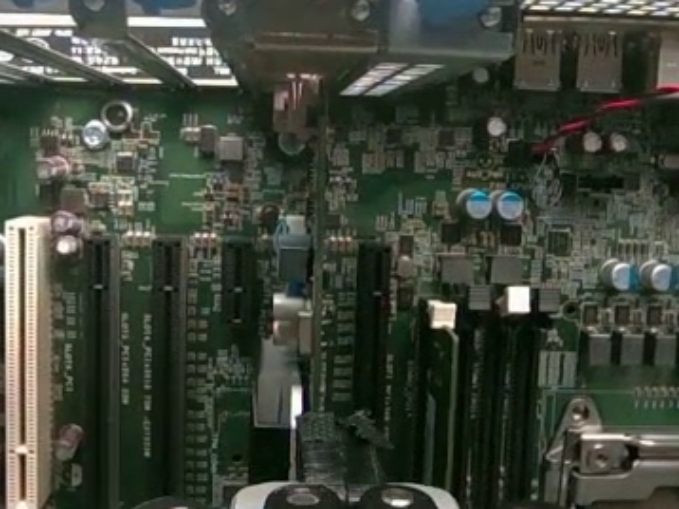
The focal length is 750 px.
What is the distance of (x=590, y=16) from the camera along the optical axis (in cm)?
19.3

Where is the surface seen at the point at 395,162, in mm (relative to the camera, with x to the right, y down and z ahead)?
(17, -28, 227)

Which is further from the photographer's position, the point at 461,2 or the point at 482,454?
the point at 482,454

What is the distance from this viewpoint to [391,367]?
0.769ft

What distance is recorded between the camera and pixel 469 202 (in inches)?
8.76

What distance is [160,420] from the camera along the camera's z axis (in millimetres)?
230

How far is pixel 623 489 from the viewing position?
0.792 feet

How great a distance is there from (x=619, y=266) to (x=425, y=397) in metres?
0.070

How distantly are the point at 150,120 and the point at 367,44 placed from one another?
12.1 cm

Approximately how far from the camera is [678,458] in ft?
0.799

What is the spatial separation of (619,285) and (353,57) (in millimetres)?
140

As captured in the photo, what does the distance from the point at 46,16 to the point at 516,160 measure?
154 mm

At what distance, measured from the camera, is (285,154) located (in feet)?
0.734

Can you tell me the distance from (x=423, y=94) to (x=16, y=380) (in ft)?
0.481

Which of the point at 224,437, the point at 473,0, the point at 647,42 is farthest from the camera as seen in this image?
the point at 224,437

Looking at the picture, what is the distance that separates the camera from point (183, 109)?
0.721 feet

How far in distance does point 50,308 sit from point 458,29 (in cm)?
15.9

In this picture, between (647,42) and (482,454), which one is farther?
(482,454)

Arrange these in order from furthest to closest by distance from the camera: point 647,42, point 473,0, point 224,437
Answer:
point 224,437
point 647,42
point 473,0

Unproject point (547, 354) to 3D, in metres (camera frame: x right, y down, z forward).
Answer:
(0.065, 0.031, 0.239)

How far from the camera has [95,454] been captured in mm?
230

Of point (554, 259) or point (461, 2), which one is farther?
point (554, 259)

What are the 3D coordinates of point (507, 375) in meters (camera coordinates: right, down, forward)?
(0.052, 0.037, 0.236)
